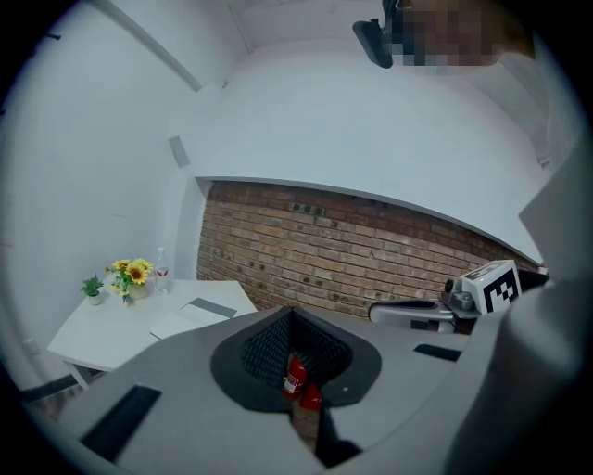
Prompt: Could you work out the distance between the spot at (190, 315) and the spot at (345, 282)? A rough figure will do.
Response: ~0.78 meters.

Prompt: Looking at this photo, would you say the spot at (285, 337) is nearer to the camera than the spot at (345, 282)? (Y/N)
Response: Y.

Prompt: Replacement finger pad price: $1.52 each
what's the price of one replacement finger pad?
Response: One replacement finger pad costs $1.52.

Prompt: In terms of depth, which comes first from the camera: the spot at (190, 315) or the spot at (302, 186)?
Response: The spot at (190, 315).

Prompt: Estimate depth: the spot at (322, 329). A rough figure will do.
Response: ~0.07 meters.

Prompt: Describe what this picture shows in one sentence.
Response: A fisheye gripper-camera view of a white room with a brick wall section, a white table with sunflowers, a small plant and a bottle, a cube with a black-and-white marker on the right, and a person's blurred face at the top.

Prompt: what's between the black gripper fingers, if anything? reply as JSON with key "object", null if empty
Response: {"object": "red item with a white marking"}

